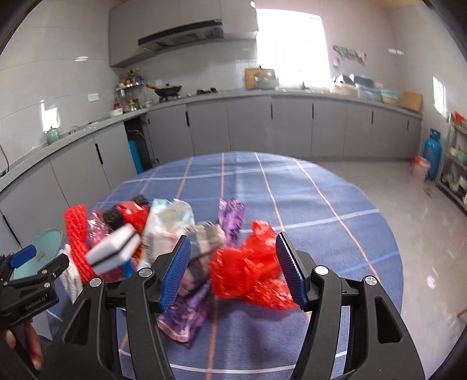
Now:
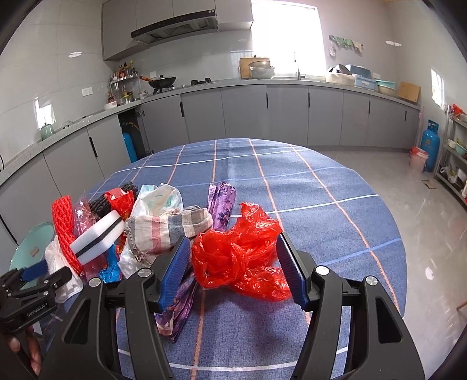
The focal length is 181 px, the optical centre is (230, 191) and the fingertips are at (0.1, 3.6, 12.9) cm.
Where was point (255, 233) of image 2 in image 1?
[265, 249]
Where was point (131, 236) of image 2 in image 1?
[150, 251]
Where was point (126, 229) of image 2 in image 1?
[144, 243]
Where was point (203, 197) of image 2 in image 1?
[214, 212]
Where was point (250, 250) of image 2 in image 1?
[260, 264]
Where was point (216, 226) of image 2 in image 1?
[228, 241]
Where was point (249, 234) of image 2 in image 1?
[259, 250]
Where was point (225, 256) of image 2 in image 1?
[238, 270]
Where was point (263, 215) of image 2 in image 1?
[271, 232]
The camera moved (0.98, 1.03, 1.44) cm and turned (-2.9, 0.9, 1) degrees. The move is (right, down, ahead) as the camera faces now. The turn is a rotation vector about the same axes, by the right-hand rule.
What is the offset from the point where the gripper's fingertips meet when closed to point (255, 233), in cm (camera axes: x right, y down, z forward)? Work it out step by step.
Match in image 1: (265, 249)
Lens distortion: small
With the camera's turn undone = (265, 249) rotated by (2.9, -0.9, -1) degrees = (262, 238)
Parallax in x = 262 - 255 = 7 px, too small to triangulate
Estimated depth ~ 14.7 cm
Right of the camera = (x - centre x) * depth / focal length = (255 - 230) * 14.7 / 181 = 2.0 cm
Down from the camera = (y - centre y) * depth / focal length = (233 - 191) * 14.7 / 181 = 3.4 cm
Offset = (right, down, depth) - fingertips = (2.0, 3.4, 14.7) - (0.1, 3.6, 12.9) = (1.9, -0.2, 1.8) cm
Between the fingers? no
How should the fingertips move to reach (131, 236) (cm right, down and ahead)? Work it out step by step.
Match in image 1: (150, 251)
Lens distortion: too large to triangulate
Estimated depth ~ 13.4 cm
Right of the camera ~ -8.5 cm
Down from the camera ~ 3.8 cm
Offset = (right, down, depth) - fingertips = (-8.5, 3.8, 13.4) - (0.1, 3.6, 12.9) = (-8.6, 0.2, 0.5) cm
Between the fingers? no
